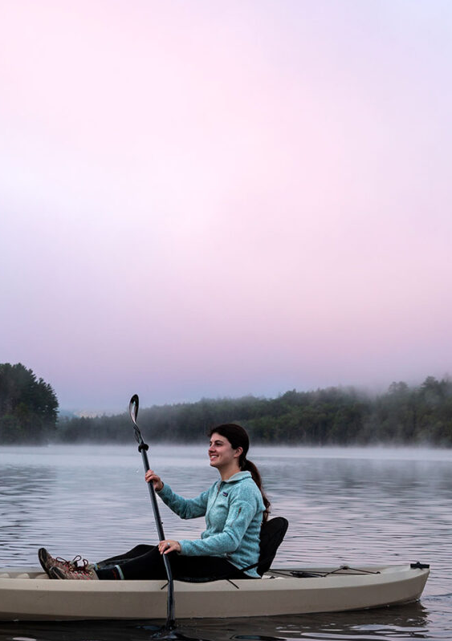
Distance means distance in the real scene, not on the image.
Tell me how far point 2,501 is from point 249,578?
20940mm

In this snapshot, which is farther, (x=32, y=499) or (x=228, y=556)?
(x=32, y=499)

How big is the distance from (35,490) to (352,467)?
40.0 metres

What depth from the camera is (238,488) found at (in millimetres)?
9500

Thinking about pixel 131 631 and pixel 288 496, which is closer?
pixel 131 631

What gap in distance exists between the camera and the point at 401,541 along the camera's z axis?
61.1ft

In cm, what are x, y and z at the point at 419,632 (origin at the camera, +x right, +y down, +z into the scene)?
(192, 310, 991)

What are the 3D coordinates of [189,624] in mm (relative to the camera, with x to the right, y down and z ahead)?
(-358, 3015, 9753)

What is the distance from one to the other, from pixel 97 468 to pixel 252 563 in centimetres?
5763

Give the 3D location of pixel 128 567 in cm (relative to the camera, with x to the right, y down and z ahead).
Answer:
(-96, 245, 974)

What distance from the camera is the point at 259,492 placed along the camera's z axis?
9668 mm

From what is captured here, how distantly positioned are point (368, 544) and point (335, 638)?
8547mm

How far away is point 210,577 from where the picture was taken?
987 cm

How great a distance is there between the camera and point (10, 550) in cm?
1584

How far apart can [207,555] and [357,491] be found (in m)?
28.9

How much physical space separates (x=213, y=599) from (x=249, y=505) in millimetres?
1083

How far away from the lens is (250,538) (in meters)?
9.99

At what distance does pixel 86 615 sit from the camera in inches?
380

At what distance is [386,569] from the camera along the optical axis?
1149 centimetres

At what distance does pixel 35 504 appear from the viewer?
93.6ft
